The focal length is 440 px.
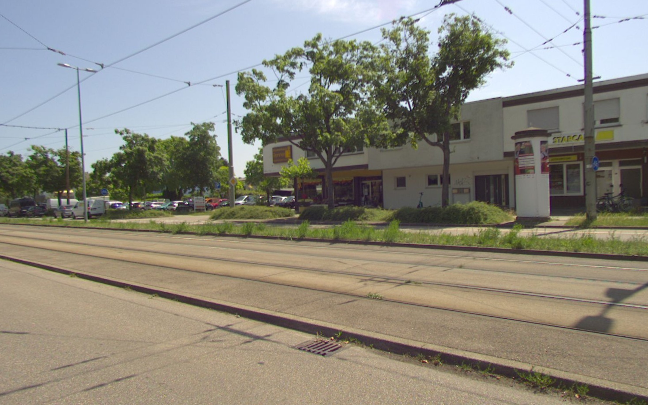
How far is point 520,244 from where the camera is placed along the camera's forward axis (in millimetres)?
10237

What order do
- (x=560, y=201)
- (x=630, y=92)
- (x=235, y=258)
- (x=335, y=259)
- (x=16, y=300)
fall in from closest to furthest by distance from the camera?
(x=16, y=300), (x=335, y=259), (x=235, y=258), (x=630, y=92), (x=560, y=201)

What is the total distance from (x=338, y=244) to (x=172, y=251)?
5.12 meters

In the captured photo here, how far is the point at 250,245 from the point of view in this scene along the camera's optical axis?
14.4 m

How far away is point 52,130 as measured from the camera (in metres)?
23.8

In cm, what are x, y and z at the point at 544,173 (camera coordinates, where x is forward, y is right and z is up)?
(1967, 980, 124)

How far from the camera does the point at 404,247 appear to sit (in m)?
12.0

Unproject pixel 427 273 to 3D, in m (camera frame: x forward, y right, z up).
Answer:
(8.16, 1.92, -1.28)

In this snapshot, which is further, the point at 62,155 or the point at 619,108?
the point at 62,155

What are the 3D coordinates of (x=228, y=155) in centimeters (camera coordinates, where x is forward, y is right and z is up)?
(3400, -738, 359)

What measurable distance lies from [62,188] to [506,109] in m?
55.5

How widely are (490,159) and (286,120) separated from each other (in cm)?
1297

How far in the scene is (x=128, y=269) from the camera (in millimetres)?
10132

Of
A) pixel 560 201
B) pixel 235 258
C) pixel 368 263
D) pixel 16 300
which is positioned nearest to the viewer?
pixel 16 300

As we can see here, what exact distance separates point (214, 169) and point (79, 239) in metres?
30.1

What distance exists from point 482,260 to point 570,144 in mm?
19096

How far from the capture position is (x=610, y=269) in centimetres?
799

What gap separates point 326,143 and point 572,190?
1517cm

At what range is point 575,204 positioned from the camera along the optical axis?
1046 inches

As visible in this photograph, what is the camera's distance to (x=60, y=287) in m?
8.58

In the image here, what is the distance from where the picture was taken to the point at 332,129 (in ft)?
95.6

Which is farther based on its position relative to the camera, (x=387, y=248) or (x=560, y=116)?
(x=560, y=116)

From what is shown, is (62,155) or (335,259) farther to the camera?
(62,155)
